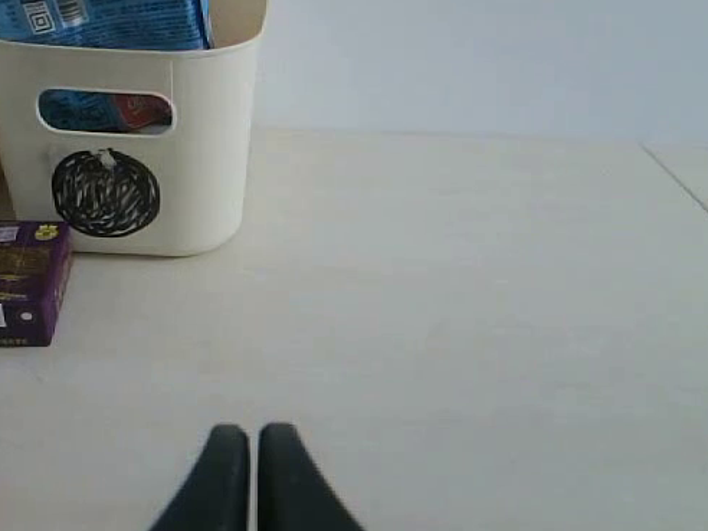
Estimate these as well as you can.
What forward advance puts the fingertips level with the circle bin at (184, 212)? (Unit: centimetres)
33.8 centimetres in the pointing direction.
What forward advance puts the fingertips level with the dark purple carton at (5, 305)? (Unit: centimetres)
25.4 centimetres in the pointing direction.
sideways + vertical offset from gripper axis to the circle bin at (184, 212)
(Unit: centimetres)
You'd move 4.6 centimetres left and 4.3 centimetres down.
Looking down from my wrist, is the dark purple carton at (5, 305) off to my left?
yep
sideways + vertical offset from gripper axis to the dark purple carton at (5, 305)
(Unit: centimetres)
It's 13.5 centimetres left and 7.3 centimetres down.
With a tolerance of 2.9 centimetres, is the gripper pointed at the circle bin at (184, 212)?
nope
